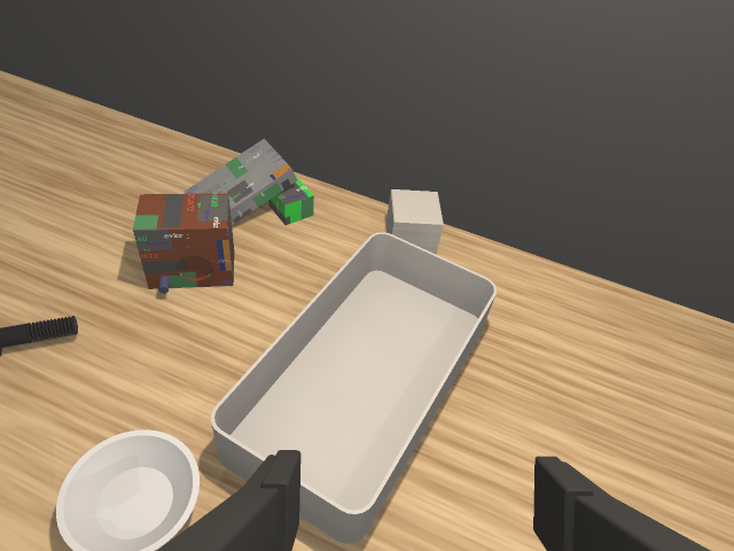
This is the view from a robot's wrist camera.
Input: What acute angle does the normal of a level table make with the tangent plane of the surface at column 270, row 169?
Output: ~68°
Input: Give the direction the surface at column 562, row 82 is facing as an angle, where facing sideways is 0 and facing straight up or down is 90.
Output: ~0°
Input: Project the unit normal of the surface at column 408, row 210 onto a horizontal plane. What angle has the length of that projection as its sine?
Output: ~0°
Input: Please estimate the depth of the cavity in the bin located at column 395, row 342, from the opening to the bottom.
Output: ~1.8 inches
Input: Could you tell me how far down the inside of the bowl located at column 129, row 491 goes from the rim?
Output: ~0.6 inches
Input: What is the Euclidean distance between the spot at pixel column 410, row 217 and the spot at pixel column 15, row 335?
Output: ~13.2 inches
